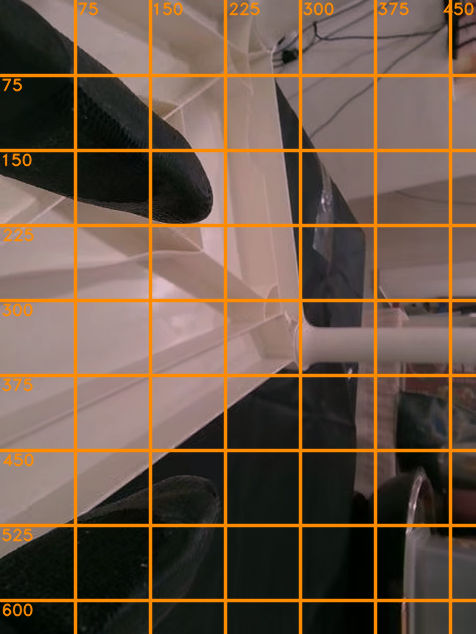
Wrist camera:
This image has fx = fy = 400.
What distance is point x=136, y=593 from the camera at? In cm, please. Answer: Somewhere near 6.3 cm.
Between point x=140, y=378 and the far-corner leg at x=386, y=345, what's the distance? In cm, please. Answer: About 22.4 cm, straight-line.
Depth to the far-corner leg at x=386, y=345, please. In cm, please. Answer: Looks like 36.1 cm.
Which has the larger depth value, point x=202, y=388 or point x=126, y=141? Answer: Point x=202, y=388 is farther.
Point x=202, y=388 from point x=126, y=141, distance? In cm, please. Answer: Just about 26.2 cm.
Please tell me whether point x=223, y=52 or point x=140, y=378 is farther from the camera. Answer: Point x=223, y=52 lies farther out.
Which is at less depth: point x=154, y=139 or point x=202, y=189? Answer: Point x=154, y=139 is closer to the camera.
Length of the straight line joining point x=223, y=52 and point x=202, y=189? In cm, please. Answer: 28.8 cm or so.
